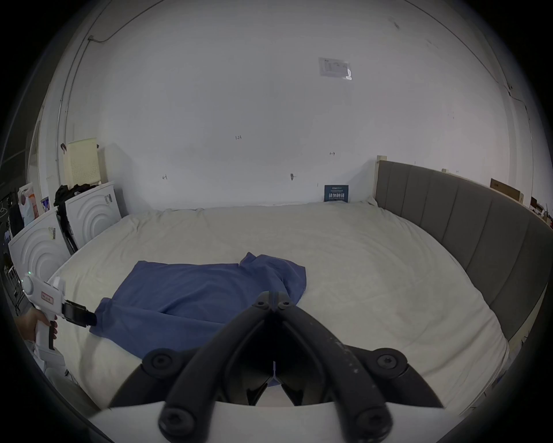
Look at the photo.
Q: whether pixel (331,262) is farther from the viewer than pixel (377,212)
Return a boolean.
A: False
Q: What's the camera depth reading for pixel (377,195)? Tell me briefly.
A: 92.9 cm or so.
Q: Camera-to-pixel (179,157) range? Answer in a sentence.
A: It's roughly 100.4 cm from the lens.
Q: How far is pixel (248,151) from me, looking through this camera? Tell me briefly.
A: Approximately 99.2 cm.
